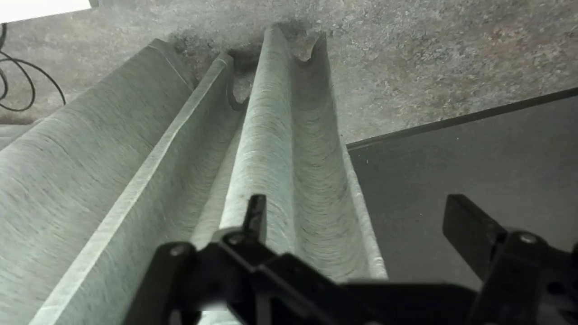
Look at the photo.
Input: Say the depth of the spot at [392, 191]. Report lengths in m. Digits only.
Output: 1.630
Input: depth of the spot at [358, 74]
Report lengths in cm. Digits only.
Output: 129.2
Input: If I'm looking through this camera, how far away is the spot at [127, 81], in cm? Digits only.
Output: 83.0
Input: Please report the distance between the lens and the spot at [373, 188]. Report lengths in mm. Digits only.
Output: 1615
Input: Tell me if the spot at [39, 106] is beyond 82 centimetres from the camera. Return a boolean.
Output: True
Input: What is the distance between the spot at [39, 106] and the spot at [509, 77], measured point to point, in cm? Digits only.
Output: 192.9
